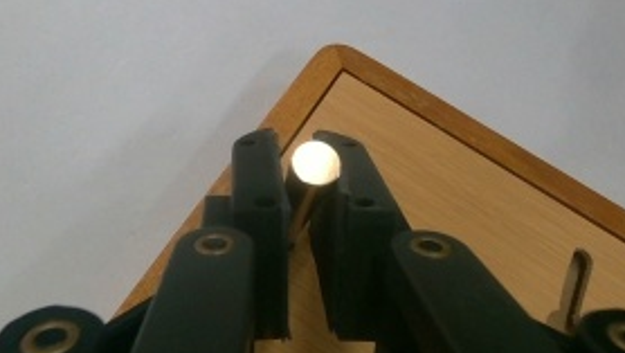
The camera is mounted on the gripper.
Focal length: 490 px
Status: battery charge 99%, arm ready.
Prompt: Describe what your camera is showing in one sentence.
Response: Dark gripper fingers are around a small object with a bright round end, above a wooden surface with a raised-looking border against a pale background.

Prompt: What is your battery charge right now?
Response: My battery charge is 99%.

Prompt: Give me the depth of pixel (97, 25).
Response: ~143 millimetres.

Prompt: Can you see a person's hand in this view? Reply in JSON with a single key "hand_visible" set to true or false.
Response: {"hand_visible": false}

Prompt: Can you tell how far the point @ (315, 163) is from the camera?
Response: ~96 millimetres.

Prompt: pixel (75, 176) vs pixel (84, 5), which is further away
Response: Pixel (84, 5).

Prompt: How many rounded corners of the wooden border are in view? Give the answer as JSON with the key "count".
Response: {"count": 1}

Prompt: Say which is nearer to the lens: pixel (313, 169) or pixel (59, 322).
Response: Pixel (59, 322).

